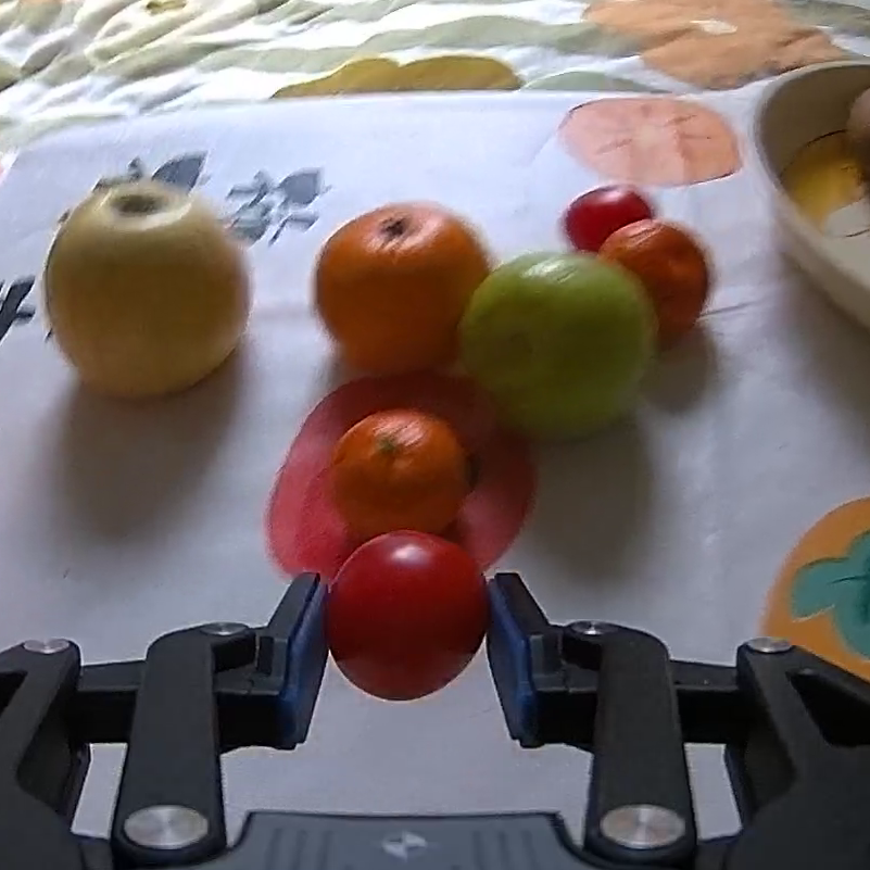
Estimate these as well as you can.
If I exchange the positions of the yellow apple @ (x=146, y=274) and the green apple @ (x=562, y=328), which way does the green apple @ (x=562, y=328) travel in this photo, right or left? Left.
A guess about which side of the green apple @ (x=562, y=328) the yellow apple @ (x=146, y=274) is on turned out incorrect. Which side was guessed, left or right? Right.
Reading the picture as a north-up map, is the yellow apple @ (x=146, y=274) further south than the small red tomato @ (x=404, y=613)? No.
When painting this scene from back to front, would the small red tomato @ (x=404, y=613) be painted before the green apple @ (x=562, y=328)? No.
